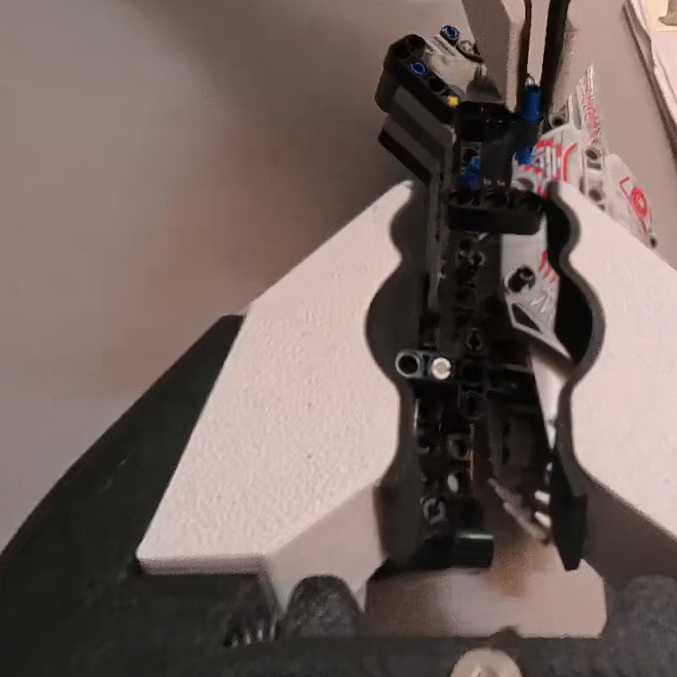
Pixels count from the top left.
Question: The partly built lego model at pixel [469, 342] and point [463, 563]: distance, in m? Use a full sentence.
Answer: The distance of the partly built lego model at pixel [469, 342] from point [463, 563] is about 0.054 m.

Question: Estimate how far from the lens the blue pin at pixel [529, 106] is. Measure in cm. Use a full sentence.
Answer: In this image, the depth of the blue pin at pixel [529, 106] is roughly 15.0 cm.

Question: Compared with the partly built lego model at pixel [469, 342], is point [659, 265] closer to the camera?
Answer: Yes.

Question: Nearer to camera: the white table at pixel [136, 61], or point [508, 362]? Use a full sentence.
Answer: Between the white table at pixel [136, 61] and point [508, 362], the one that comes first in depth is point [508, 362].

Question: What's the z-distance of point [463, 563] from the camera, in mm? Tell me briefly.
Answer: The distance from the camera to point [463, 563] is 134 mm.

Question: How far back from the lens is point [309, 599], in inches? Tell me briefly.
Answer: Measured from the camera, point [309, 599] is 2.6 in away.

